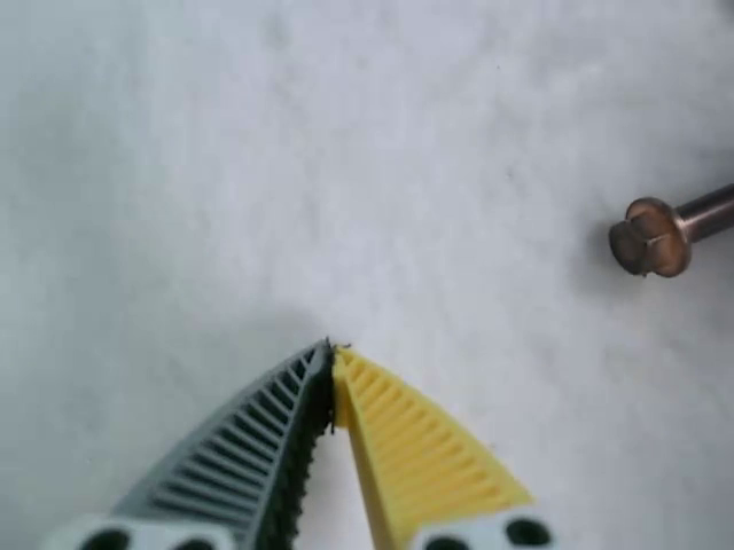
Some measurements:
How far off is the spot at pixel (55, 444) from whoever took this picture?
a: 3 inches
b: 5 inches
b
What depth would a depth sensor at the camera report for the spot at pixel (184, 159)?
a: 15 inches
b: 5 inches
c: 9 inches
b
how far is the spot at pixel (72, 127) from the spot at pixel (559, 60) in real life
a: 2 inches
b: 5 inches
b
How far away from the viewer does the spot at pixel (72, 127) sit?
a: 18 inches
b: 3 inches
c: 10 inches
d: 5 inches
d
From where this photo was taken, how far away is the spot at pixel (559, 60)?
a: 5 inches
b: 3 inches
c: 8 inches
a
